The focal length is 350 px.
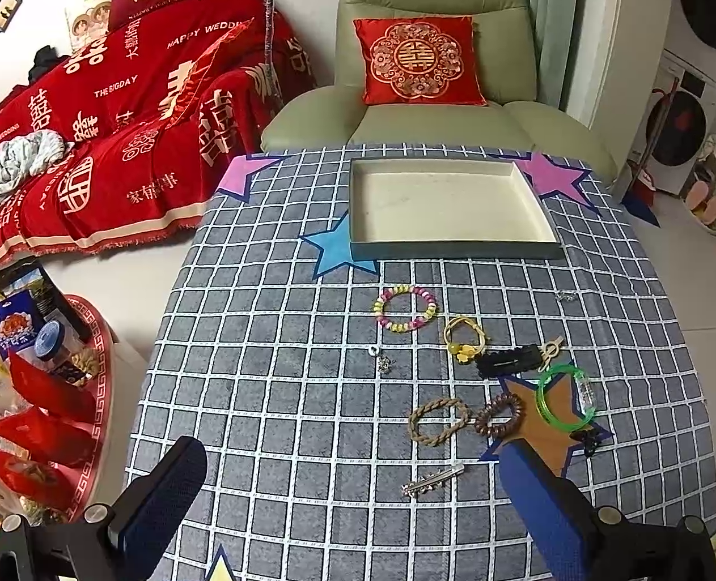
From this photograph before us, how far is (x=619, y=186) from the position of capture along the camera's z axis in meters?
1.32

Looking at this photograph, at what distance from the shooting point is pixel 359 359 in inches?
14.73

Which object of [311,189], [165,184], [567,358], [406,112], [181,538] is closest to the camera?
[181,538]

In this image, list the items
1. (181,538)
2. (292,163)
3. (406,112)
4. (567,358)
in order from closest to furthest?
(181,538) → (567,358) → (292,163) → (406,112)

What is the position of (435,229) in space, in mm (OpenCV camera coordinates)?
(110, -89, 488)

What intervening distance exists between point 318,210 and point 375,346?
256 mm

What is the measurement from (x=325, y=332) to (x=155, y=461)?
0.822 feet

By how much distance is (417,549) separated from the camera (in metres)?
0.25

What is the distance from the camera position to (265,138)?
87.0 cm

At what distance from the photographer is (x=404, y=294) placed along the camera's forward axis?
1.390 ft

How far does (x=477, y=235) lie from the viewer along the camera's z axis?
1.567ft

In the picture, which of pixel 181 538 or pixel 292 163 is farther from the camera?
pixel 292 163

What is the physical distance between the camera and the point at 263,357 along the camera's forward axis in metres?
0.38

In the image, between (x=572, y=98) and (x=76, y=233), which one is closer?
(x=572, y=98)

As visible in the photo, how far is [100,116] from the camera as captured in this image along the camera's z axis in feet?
4.27

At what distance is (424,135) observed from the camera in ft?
2.83

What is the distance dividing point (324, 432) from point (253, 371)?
0.358 ft

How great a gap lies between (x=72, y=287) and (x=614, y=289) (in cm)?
197.1

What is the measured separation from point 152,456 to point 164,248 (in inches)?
49.61

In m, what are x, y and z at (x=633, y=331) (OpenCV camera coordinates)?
(0.381, 0.041, 0.371)

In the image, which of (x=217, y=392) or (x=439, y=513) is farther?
(x=217, y=392)

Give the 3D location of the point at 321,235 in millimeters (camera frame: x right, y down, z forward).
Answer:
(-52, -79, 498)

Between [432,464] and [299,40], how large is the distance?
186.3 cm
